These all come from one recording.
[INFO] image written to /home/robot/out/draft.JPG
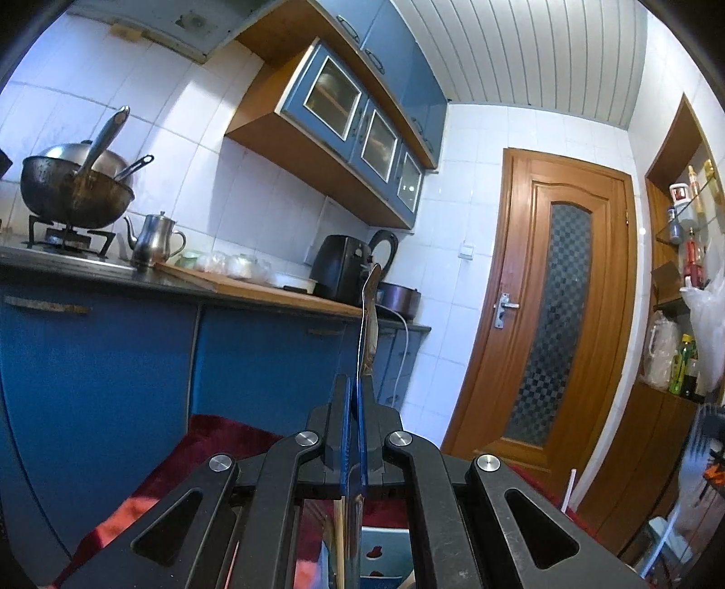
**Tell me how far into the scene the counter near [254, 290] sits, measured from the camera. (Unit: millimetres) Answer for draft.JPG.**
506

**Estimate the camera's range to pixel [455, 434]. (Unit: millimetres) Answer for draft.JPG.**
1311

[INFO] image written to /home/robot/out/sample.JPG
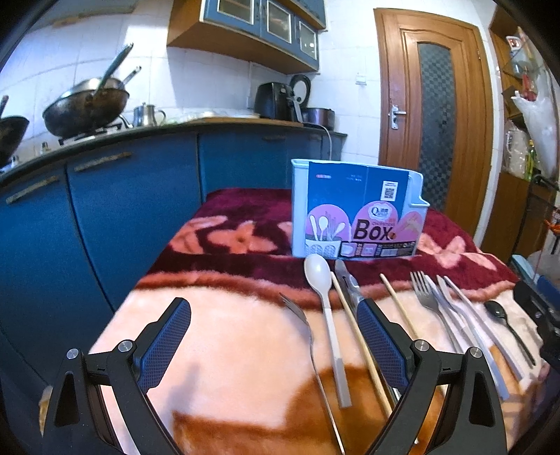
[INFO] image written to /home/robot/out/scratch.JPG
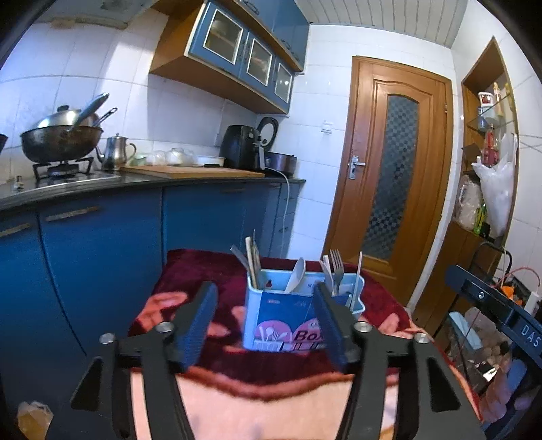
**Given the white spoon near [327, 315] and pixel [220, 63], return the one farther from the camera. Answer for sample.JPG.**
pixel [220, 63]

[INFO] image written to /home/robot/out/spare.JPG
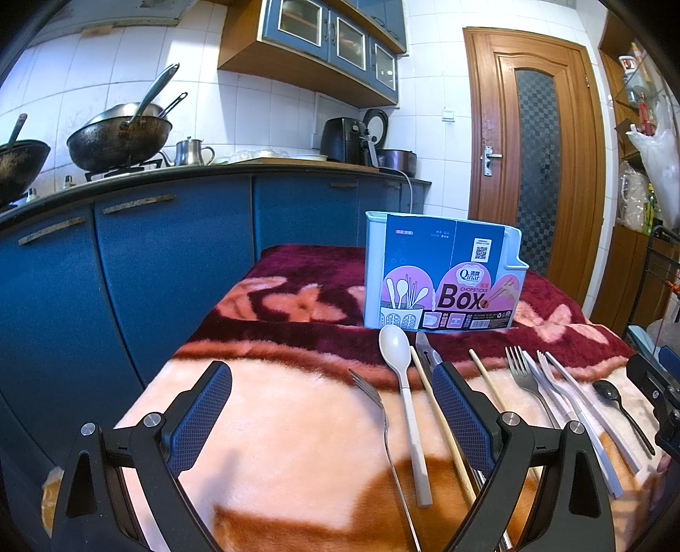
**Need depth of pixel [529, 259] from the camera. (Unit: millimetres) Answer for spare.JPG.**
1208

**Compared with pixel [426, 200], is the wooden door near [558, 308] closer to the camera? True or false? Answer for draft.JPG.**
true

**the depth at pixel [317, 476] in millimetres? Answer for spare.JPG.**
118

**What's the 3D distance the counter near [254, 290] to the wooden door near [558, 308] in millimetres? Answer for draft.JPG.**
1358

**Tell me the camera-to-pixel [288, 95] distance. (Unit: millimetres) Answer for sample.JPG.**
1064

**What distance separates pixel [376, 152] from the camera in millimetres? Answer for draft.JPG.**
1095

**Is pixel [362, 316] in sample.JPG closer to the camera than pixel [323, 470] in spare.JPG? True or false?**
true

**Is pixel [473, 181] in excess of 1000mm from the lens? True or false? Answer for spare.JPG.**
true

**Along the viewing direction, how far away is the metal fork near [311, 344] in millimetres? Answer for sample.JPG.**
150

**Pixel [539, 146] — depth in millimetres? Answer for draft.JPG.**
1204

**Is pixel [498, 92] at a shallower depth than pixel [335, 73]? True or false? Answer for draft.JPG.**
false

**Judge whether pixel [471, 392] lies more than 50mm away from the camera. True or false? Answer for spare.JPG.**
true

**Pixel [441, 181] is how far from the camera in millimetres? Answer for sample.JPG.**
1126

